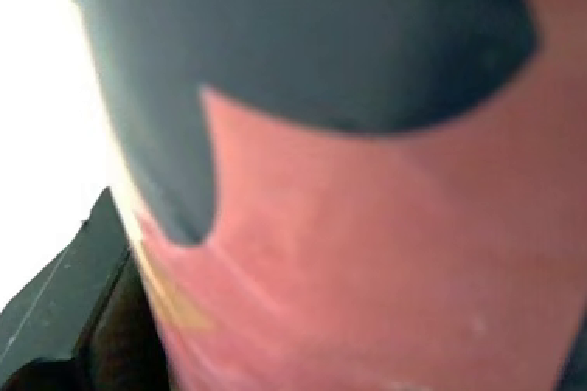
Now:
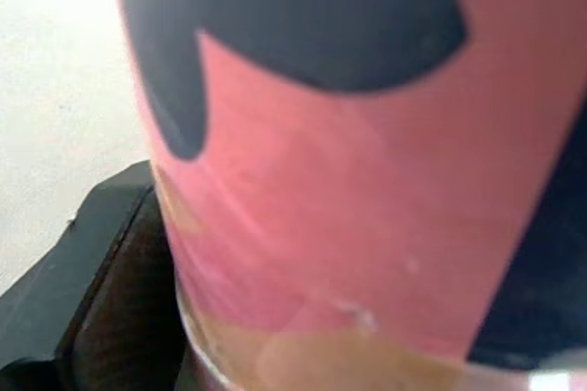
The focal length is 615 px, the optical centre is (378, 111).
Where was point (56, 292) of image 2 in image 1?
on the gripper
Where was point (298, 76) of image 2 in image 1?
moved
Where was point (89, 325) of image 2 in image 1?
on the gripper
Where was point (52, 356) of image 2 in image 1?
on the gripper
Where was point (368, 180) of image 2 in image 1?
moved
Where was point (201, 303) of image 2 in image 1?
on the gripper
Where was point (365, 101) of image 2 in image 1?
moved
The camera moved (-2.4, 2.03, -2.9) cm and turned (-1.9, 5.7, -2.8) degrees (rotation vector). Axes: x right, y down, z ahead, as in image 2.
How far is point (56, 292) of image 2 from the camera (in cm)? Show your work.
Match in image 1: it moves with the camera, so can't triangulate
Depth by eye ≈ 6.1 cm
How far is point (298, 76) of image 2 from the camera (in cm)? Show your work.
Match in image 1: it moved, so can't triangulate
Depth by eye ≈ 4.7 cm
